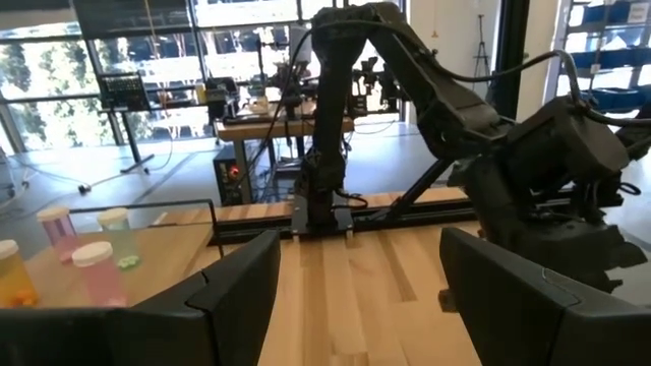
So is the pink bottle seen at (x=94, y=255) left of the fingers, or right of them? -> Left.
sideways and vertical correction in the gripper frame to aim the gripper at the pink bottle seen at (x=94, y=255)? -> 197 millimetres left, then 85 millimetres down.
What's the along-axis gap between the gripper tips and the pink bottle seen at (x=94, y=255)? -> Around 127 millimetres.
